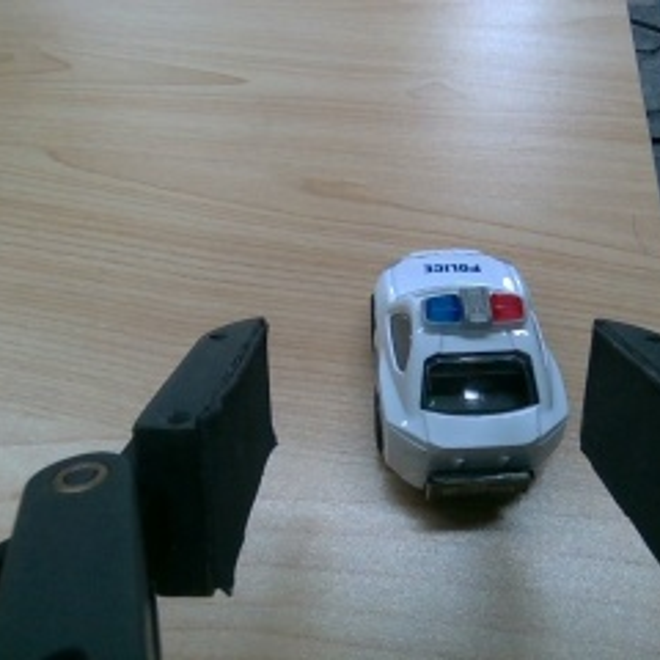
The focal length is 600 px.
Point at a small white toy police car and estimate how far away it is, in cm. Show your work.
Pixel: (471, 408)
Opposite edges: (379, 375), (557, 370)
Size in pixels = √((557 - 379)² + (375 - 370)²) = 178 px
Real size ≈ 3.8 cm
Depth = focal length × real size / size in pixels = 600 × 3.8 / 178 = 12.8 cm
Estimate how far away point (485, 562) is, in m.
0.132
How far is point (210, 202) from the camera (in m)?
0.194
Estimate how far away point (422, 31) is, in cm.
25.1
